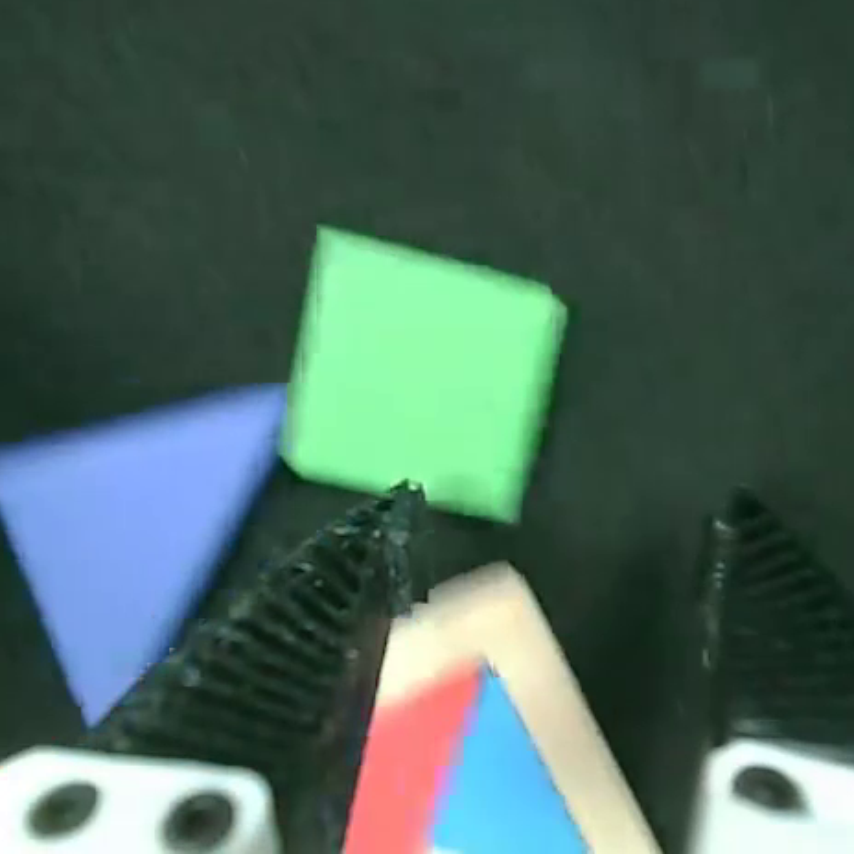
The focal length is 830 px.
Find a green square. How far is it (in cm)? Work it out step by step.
Position in the image: (426, 357)
Opposite edges: (397, 481), (445, 258)
Span in pixels = √((445 − 397)² + (481 − 258)²) = 228 px
Actual span ≈ 3.6 cm
Depth = focal length × actual span / span in pixels = 830 × 3.6 / 228 = 13.1 cm
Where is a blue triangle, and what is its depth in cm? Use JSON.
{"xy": [122, 512], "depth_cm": 13.4}
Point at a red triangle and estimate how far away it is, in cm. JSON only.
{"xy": [413, 742], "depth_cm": 14.2}
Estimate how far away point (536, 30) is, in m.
0.130
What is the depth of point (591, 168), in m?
0.135
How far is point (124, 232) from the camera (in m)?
0.132
